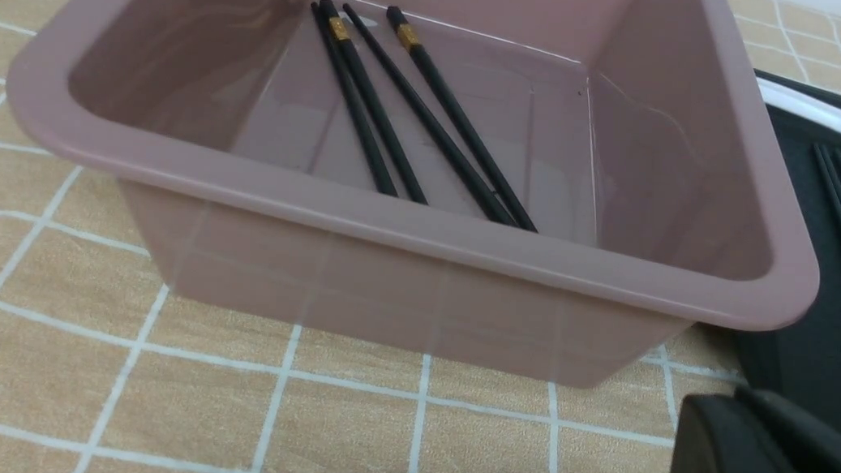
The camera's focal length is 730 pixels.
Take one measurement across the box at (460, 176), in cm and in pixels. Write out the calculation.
Physical size: about 20.7 cm
Edges: (113, 176), (787, 176)
Apparent size = 787 - 113 = 674 px
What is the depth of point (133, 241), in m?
0.27
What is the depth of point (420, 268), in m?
0.21
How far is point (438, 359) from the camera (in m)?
0.27
